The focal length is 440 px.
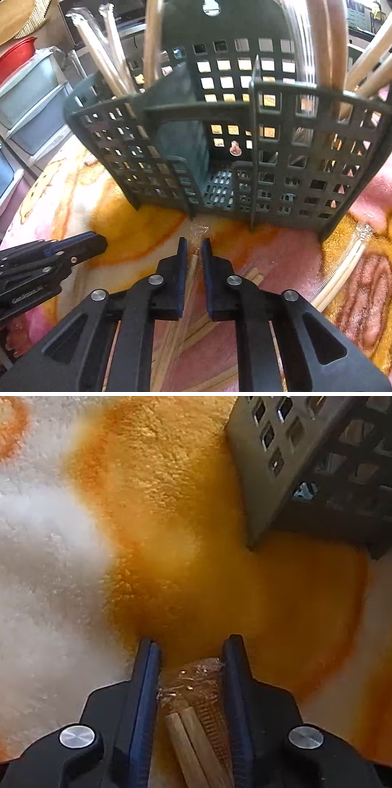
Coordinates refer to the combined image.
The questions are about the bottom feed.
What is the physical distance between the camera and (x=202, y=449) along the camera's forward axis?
16.8cm

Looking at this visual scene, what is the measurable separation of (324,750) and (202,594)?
0.070 meters

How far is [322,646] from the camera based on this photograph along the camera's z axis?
0.145 metres

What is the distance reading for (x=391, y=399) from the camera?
104mm

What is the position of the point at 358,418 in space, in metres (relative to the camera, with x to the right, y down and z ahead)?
(0.046, -0.048, 0.110)

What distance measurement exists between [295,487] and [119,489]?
2.30 inches

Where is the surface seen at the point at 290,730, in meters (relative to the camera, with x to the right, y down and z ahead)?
(0.019, 0.028, 0.084)

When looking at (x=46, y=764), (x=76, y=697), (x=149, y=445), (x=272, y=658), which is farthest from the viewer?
(x=149, y=445)

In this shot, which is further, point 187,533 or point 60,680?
point 187,533

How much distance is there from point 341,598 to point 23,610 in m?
0.110

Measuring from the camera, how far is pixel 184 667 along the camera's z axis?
123 mm

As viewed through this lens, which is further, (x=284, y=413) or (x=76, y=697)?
(x=284, y=413)

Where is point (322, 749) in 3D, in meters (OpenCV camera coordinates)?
(0.024, 0.030, 0.078)

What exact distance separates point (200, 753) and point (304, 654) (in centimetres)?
5.0

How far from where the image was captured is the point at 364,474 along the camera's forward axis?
13.4cm

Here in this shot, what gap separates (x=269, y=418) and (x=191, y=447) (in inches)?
1.36

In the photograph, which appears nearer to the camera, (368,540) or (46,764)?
(46,764)

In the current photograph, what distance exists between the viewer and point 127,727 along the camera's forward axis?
0.086 metres

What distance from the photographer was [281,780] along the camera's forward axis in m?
0.076

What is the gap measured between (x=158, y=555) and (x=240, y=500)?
0.145ft

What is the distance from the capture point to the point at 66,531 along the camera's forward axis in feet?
0.425

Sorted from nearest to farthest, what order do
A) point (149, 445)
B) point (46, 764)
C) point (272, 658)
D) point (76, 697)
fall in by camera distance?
1. point (46, 764)
2. point (76, 697)
3. point (272, 658)
4. point (149, 445)

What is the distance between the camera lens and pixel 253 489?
6.18 inches
